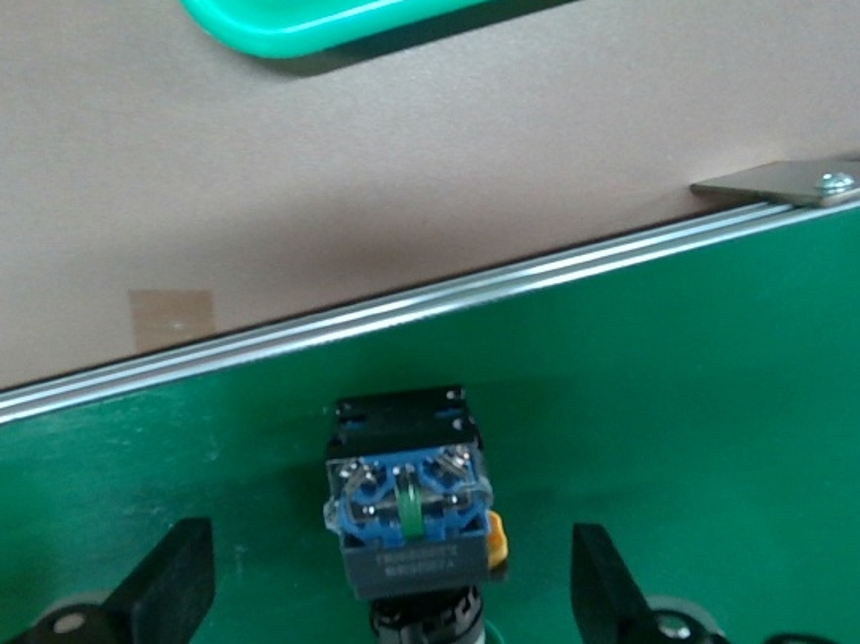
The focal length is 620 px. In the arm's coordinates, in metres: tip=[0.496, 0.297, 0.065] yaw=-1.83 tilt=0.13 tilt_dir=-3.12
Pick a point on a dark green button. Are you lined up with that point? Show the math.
Dark green button: at (410, 529)
Going straight down, the gripper lands at: (397, 538)
Gap right in the picture ≈ 0.004 m
Gap up in the picture ≈ 0.022 m
Picture right, in the arm's axes = (cos(yaw), sin(yaw)) = (cos(-1.83), sin(-1.83)) = (-0.256, -0.967)
Picture up, in the arm's axes = (-sin(yaw), cos(yaw)) = (0.967, -0.256)
Move = gap right × picture right + gap up × picture up = 0.004 × (-0.256, -0.967) + 0.022 × (0.967, -0.256) = (0.020, -0.009) m
New position = tip + move = (0.496, 0.297) + (0.020, -0.009) = (0.516, 0.288) m
Length of the move = √(0.020² + (-0.009)²) = 0.022 m
Lined up (within 0.02 m)? 0.022 ≥ 0.02, so no
